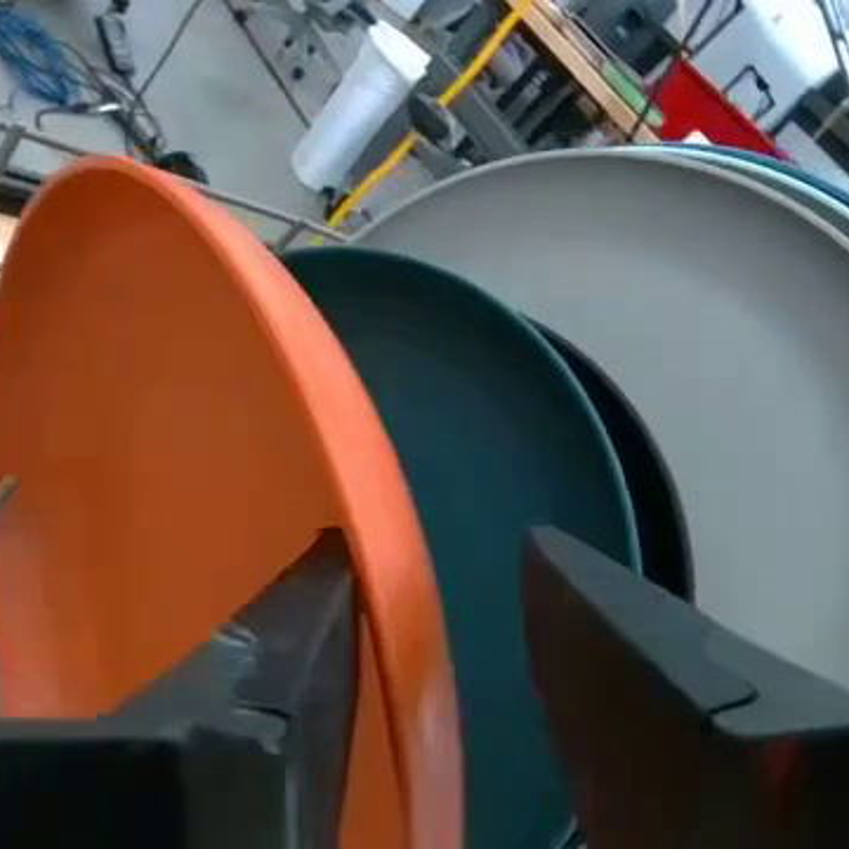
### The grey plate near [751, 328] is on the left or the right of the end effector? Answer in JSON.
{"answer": "right"}

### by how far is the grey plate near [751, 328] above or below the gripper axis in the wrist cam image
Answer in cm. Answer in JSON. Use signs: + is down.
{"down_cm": -0.4}

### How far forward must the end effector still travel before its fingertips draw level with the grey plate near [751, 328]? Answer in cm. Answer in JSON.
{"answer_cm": 13.9}

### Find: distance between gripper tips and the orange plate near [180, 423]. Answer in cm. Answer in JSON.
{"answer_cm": 8.6}

